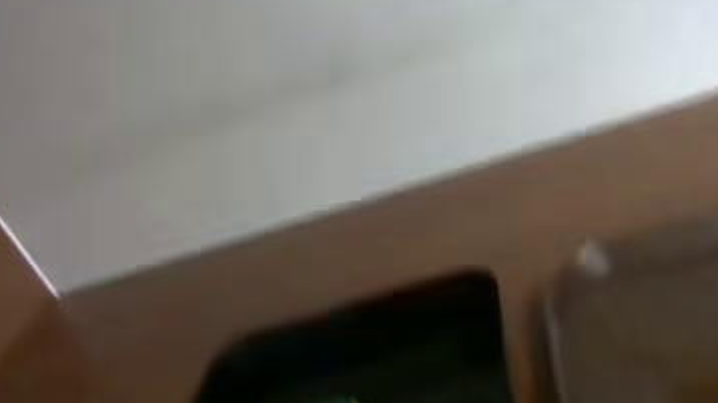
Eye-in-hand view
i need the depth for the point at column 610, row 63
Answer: ~55 cm
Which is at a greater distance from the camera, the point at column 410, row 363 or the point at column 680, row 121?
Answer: the point at column 680, row 121
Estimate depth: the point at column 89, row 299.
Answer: ~75 cm
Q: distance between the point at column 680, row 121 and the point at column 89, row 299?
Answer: ~64 cm
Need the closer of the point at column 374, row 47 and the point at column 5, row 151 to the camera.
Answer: the point at column 374, row 47
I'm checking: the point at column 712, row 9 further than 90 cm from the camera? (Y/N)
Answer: N
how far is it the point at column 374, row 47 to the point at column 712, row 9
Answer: ~29 cm
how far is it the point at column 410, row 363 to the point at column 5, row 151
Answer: ~49 cm
